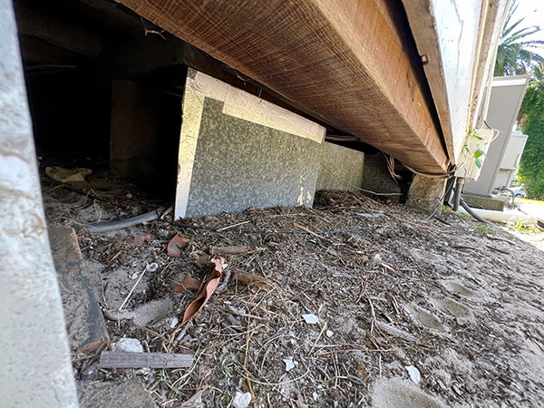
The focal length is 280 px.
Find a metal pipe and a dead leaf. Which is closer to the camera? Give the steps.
Metal pipe: pixel (124, 222), depth ≈ 83.6 cm
Dead leaf: pixel (205, 291), depth ≈ 61.5 cm
Depths: 61.5 < 83.6
Closer: dead leaf
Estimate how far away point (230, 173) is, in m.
1.06
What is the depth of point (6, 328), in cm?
30.4
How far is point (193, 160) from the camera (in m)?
0.94
